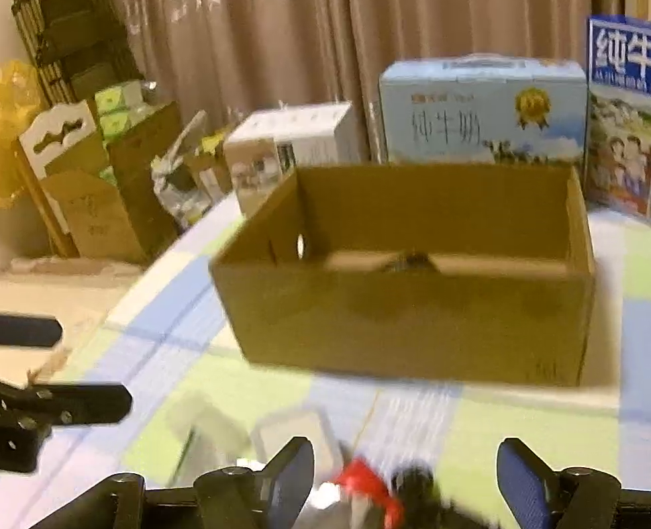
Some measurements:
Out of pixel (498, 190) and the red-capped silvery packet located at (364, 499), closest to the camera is the red-capped silvery packet located at (364, 499).
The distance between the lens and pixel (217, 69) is 179.1 cm.
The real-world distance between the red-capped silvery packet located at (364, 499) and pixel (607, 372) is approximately 26.7 cm.
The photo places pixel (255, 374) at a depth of 51.0 cm.
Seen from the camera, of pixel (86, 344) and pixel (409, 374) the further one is pixel (86, 344).
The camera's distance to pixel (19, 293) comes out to 141.2 cm.
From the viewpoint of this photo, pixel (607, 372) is 41.1 cm away.
